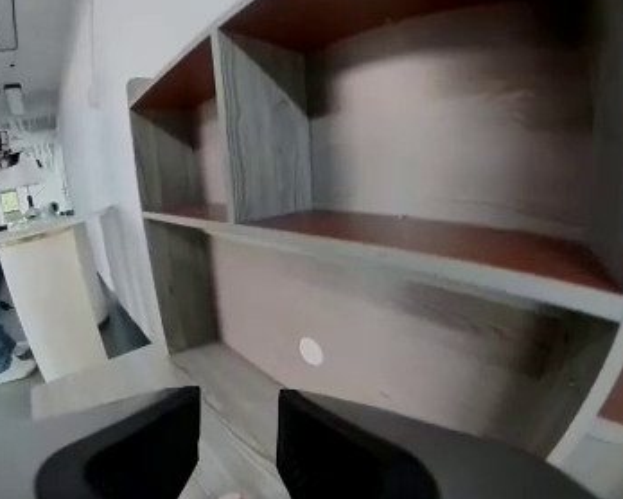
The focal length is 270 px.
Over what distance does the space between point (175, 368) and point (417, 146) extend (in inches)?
23.36

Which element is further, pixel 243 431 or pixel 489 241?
pixel 243 431

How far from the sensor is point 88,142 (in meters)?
1.333

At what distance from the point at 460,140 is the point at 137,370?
681mm

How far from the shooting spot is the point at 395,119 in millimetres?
279

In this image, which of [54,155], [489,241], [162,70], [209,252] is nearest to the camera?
[489,241]

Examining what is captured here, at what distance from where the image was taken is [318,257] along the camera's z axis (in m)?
0.388

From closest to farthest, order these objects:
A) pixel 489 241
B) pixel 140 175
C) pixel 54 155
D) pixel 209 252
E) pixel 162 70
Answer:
pixel 489 241, pixel 162 70, pixel 140 175, pixel 209 252, pixel 54 155

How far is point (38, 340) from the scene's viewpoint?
0.622 metres

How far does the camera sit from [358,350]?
37.3 centimetres

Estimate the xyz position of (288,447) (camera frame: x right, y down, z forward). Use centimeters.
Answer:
(-0.5, 7.3, 8.5)

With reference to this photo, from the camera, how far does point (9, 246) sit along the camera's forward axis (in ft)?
1.719

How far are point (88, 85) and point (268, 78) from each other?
169.0 cm

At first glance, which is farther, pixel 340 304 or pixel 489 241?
pixel 340 304

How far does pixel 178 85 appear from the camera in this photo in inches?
13.95

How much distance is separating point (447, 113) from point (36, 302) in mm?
1149

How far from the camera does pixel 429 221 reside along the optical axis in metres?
0.271

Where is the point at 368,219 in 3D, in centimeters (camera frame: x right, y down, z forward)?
(5.9, -3.0, 28.1)

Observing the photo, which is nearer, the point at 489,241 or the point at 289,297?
the point at 489,241

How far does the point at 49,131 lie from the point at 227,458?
6.142 meters

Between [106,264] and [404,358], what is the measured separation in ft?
6.685

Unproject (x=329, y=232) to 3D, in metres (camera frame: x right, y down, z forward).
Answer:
(0.015, -0.014, 0.224)

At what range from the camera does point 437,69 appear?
0.786ft
